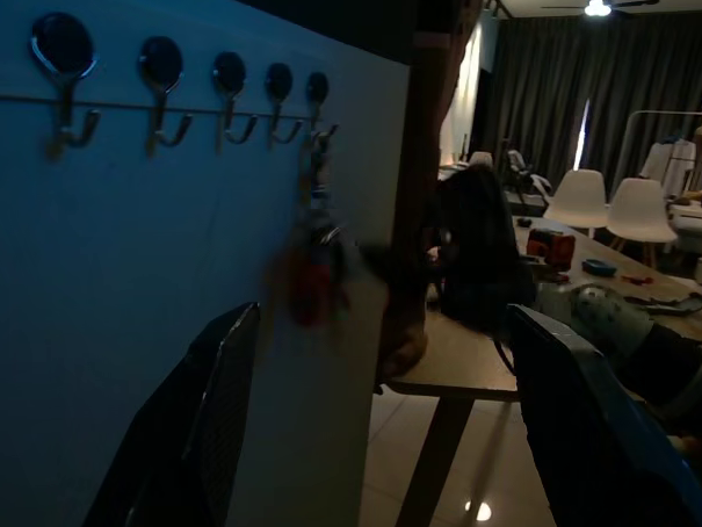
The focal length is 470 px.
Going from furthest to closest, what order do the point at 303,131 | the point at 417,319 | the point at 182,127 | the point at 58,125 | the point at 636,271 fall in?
the point at 636,271
the point at 417,319
the point at 303,131
the point at 182,127
the point at 58,125

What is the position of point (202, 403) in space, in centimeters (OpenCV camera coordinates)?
(-2.3, 2.2, 7.3)

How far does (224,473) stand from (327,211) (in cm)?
26.4

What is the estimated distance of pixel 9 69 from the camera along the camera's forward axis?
135mm

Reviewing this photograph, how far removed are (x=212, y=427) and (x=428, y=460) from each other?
0.729 metres

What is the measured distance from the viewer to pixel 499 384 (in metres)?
0.591

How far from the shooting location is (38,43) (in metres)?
0.138

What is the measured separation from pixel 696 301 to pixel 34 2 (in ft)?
3.646

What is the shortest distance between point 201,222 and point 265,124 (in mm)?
68

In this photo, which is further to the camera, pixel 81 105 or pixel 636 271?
pixel 636 271

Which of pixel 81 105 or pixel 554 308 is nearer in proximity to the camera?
pixel 81 105

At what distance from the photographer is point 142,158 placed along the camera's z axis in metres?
0.188

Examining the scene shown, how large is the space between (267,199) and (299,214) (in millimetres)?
36

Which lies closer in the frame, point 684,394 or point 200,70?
point 200,70

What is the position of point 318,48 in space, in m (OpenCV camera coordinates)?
(-0.020, -0.134, 0.288)

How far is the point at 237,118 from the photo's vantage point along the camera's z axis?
0.774 feet

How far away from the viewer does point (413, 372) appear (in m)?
0.604

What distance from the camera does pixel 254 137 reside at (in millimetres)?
253

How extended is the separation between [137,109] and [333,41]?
6.53 inches

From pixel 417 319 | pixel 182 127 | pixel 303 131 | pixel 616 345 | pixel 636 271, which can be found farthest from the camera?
pixel 636 271

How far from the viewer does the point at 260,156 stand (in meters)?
0.261

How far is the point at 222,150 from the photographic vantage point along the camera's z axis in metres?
0.233

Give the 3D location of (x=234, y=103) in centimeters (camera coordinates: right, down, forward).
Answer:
(-5.8, -7.9, 23.0)
